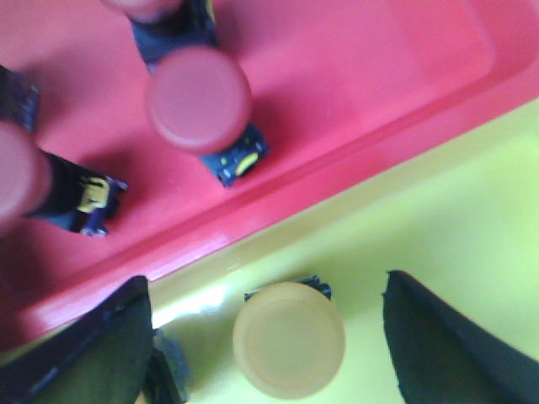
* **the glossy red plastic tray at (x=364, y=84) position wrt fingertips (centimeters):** right: 5.0, up: 4.6, forward: 13.8
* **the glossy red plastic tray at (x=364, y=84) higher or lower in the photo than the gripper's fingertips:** higher
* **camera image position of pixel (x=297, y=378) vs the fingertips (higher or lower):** lower
